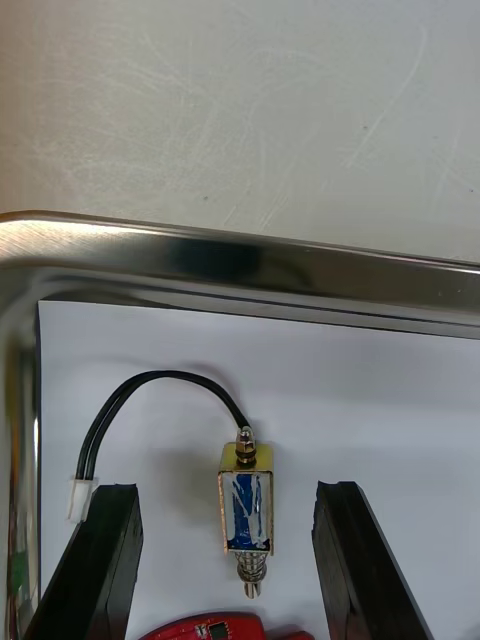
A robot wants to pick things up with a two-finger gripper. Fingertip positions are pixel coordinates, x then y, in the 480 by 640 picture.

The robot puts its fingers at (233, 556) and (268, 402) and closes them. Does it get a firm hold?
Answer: No

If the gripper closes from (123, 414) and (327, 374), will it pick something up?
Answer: No

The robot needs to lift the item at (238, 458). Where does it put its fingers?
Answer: [[183, 503], [304, 496]]

